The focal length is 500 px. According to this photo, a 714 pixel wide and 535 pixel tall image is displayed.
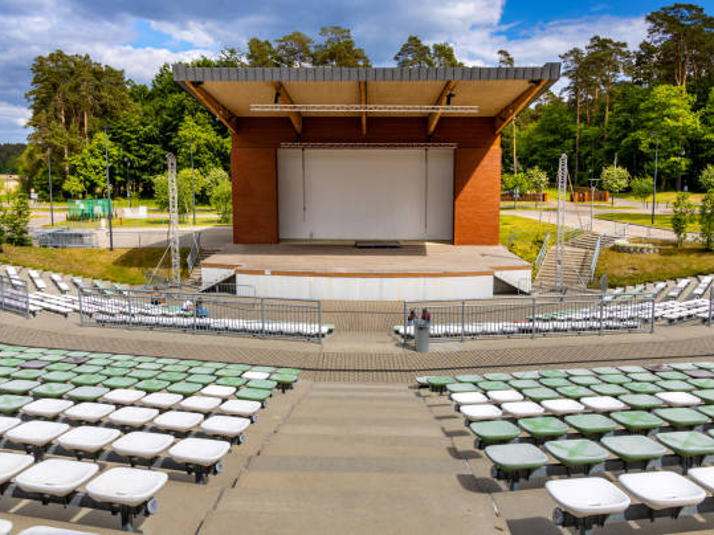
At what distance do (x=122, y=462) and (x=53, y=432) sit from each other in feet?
2.51

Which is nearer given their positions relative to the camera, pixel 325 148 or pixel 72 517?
pixel 72 517

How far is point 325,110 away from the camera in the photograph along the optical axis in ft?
74.8

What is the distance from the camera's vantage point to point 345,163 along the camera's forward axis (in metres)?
27.2

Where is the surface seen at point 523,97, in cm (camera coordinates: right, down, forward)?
(726, -741, 2168)

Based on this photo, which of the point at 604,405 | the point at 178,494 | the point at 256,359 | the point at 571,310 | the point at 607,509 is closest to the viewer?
the point at 607,509

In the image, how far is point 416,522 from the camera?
13.8 ft

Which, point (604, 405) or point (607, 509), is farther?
point (604, 405)

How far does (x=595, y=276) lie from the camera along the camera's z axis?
28.2 m

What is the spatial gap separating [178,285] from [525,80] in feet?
56.5

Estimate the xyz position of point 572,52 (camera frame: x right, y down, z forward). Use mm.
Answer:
(29760, -29664, 68645)

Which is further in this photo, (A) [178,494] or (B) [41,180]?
(B) [41,180]

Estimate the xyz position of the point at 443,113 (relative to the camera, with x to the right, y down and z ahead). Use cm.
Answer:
(421, -754, 2435)

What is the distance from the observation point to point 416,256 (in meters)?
23.9

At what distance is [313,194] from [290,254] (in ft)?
16.2

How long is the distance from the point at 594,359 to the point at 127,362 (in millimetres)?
9603

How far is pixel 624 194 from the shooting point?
63264 millimetres

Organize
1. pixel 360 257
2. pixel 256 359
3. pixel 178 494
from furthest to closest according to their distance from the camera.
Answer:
pixel 360 257 > pixel 256 359 > pixel 178 494

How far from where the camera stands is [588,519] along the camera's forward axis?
404 cm

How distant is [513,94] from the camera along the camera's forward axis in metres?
21.8

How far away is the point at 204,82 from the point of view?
19.9 metres

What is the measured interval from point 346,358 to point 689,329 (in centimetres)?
906

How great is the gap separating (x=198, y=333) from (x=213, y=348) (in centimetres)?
151
